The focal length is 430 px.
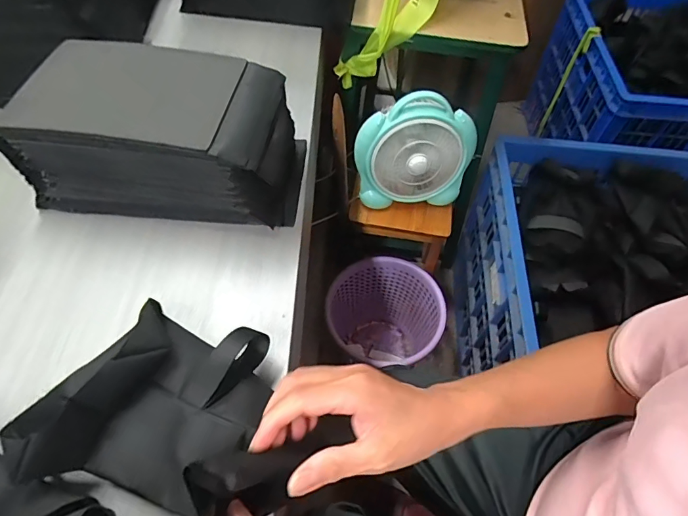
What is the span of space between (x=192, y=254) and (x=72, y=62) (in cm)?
26.4

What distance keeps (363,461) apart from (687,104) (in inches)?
51.28

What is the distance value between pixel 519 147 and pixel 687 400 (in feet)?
2.692

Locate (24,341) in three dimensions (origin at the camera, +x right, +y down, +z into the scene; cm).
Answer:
(-32.2, 8.5, 45.9)

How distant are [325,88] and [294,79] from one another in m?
0.083

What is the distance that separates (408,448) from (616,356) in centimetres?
21.0

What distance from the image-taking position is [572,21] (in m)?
1.389

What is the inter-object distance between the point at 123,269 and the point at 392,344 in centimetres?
83.2

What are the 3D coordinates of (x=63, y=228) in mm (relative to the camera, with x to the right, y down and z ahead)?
(-328, -34, 531)

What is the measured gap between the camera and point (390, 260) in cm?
103.5

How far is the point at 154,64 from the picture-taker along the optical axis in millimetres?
525

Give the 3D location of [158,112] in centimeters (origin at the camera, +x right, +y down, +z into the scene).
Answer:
(-22.3, -17.6, 54.0)

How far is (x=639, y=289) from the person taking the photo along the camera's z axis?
76.3 centimetres

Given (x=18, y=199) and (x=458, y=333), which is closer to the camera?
(x=18, y=199)

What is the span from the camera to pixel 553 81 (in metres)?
1.557

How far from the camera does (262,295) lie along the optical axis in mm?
493

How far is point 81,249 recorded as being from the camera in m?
0.518

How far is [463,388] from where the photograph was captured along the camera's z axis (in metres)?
0.345

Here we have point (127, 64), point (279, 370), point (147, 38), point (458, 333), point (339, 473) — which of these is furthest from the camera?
point (458, 333)

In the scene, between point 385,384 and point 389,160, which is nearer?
point 385,384

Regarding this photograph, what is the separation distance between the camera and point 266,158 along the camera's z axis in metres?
0.466

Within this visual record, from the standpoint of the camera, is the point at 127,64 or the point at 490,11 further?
the point at 490,11

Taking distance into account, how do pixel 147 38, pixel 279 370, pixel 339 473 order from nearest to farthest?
pixel 339 473 < pixel 279 370 < pixel 147 38
